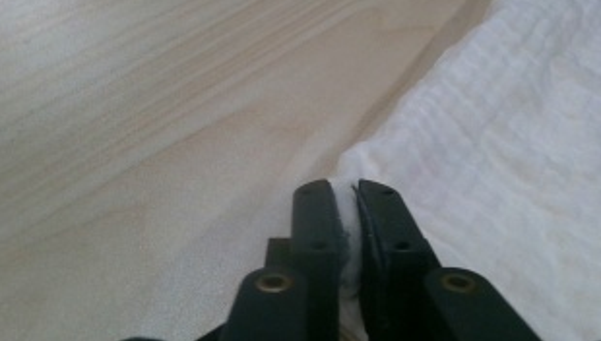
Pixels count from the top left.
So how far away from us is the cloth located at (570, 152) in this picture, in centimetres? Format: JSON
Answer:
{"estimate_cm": 12.8}
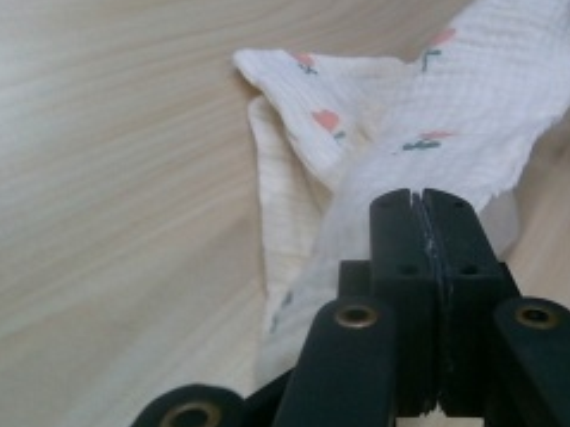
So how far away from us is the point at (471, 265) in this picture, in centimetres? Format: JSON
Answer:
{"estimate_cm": 7.8}
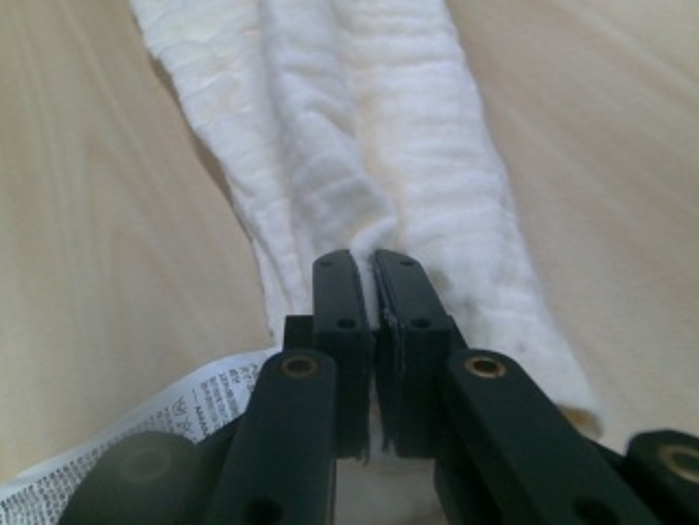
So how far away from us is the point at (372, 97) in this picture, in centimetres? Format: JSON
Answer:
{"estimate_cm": 14.3}
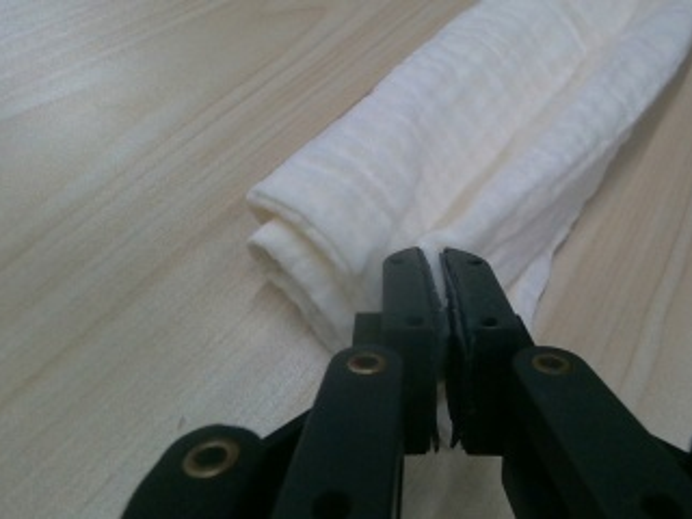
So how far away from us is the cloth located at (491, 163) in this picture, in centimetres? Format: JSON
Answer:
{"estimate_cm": 13.1}
